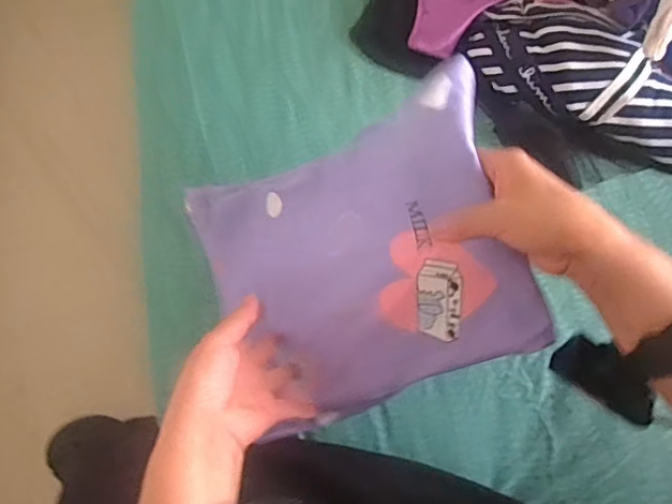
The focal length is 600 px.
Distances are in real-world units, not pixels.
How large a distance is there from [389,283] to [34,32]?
1.743 m

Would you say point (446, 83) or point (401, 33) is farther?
point (401, 33)

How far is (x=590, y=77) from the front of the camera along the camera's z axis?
60.9 centimetres

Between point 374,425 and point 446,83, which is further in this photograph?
point 374,425

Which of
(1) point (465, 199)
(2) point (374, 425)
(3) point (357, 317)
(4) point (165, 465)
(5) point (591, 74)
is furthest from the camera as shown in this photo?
(5) point (591, 74)

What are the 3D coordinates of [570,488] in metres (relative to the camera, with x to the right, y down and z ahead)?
(0.207, 0.209, 0.527)

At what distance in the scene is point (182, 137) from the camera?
661 millimetres

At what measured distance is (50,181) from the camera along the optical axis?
169.2cm

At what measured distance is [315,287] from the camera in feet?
1.637

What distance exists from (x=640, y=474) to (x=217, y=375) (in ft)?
1.246

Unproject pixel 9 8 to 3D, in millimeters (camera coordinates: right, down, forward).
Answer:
(-919, -685, 1689)

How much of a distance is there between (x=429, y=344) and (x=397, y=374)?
1.53 inches

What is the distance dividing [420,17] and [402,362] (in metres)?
0.422

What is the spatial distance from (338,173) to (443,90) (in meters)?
0.126

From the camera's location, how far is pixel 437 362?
0.438 m

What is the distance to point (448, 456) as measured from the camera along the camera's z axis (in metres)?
0.539

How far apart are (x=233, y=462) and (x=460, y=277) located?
0.196 metres

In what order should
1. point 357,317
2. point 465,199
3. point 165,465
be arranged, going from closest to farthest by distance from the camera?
point 165,465
point 465,199
point 357,317

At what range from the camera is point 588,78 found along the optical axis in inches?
23.97

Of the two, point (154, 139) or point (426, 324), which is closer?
point (426, 324)

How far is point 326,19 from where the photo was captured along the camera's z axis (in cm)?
70.6

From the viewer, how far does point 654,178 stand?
634 mm

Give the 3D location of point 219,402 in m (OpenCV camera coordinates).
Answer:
(-0.077, 0.099, 0.393)
